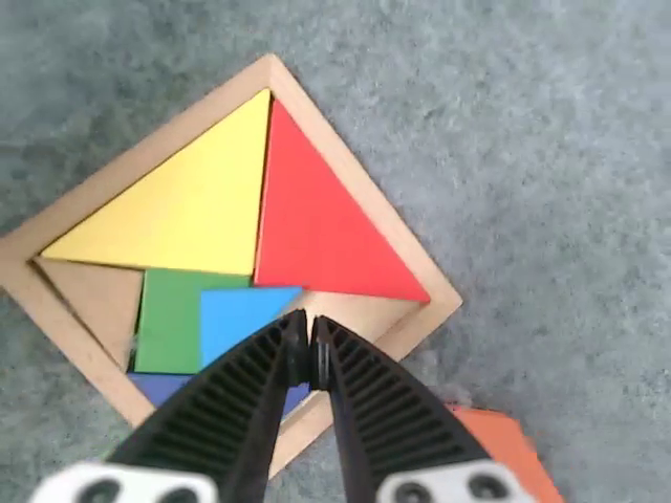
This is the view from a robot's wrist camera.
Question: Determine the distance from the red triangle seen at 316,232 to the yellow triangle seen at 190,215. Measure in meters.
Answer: Roughly 0.045 meters

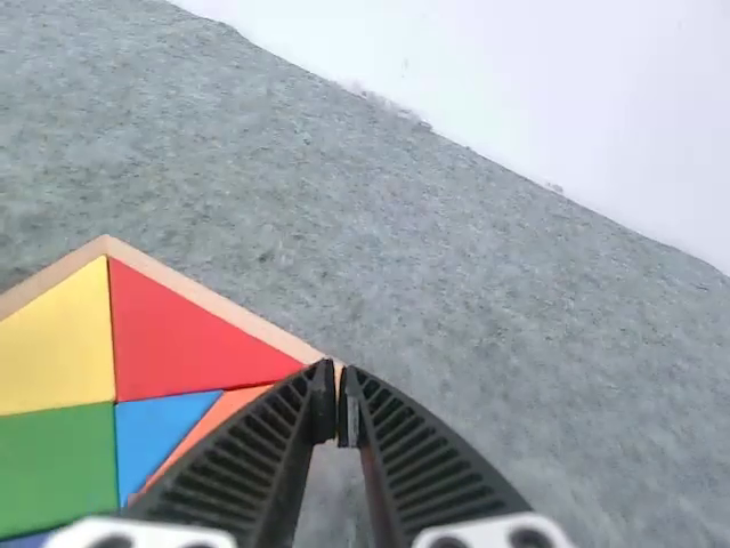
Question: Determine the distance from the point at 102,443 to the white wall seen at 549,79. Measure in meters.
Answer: Roughly 0.332 meters

